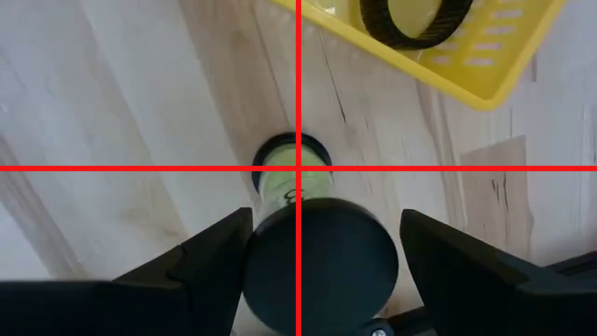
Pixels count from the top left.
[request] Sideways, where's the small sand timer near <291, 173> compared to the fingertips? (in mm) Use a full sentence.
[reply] Taken left-right from the claw, the small sand timer near <291, 173> is located 14 millimeters to the left.
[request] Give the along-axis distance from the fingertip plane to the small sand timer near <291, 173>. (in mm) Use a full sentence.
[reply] Along the tool axis, the small sand timer near <291, 173> sits beyond the tool tip by 36 millimeters.
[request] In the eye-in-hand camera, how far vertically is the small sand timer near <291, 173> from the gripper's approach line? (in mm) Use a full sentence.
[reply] In the tool frame, the up-or-down offset from the tool line to the small sand timer near <291, 173> is 4 millimeters up.
